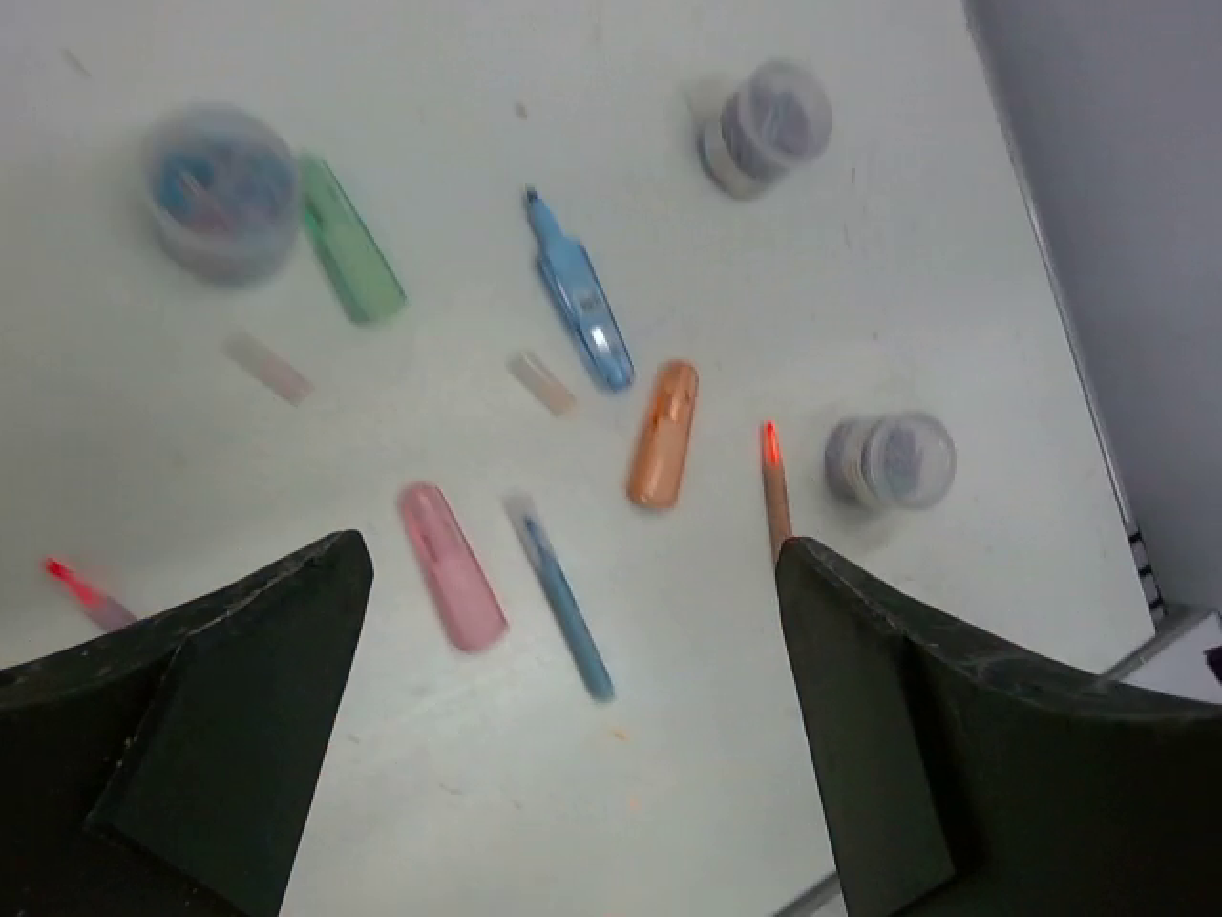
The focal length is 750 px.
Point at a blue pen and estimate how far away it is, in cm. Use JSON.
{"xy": [566, 266], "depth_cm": 39.9}
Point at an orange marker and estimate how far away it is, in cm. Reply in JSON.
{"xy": [774, 469], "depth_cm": 45.1}
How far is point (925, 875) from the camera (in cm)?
8.3
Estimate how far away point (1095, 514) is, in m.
0.575
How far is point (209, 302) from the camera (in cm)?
33.9
